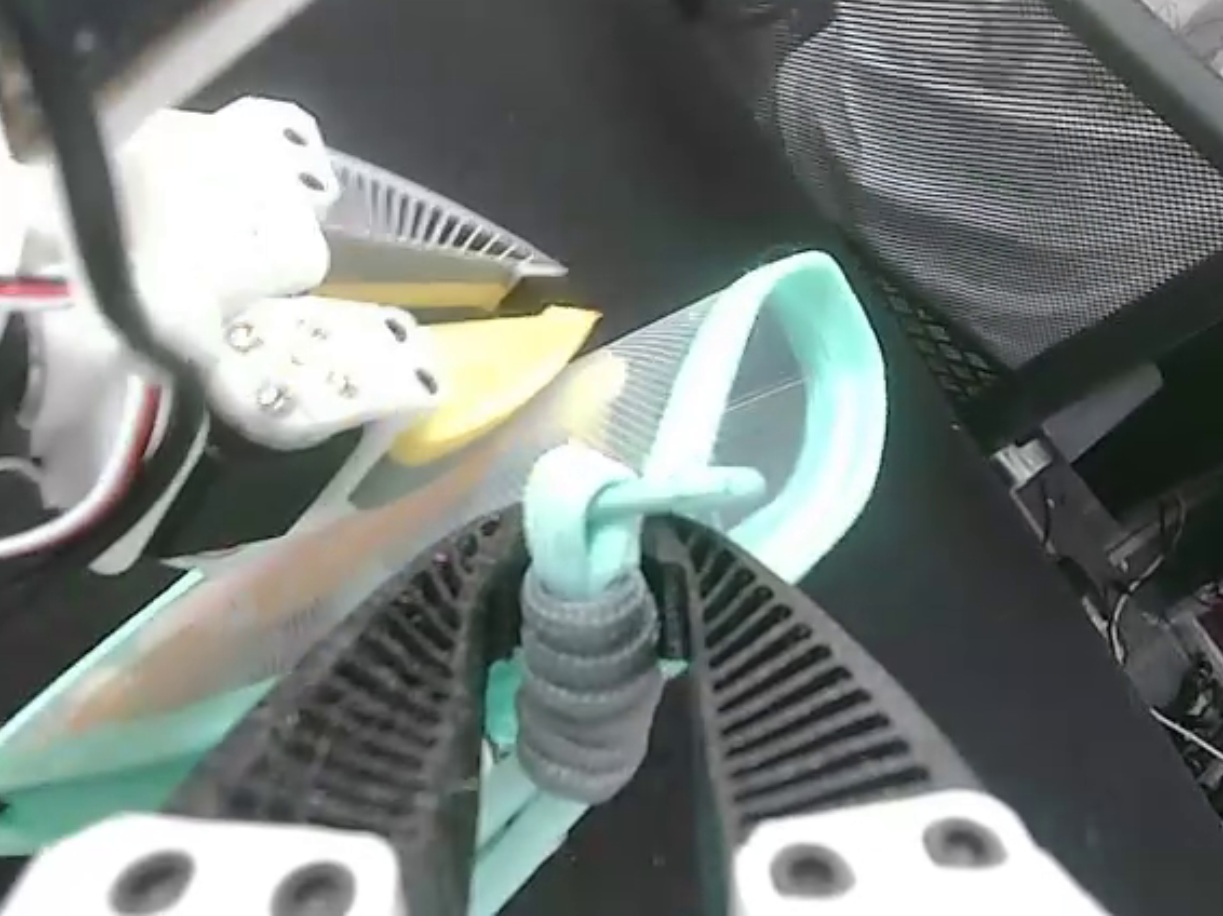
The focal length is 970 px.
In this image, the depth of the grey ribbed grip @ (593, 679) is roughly eleven centimetres.
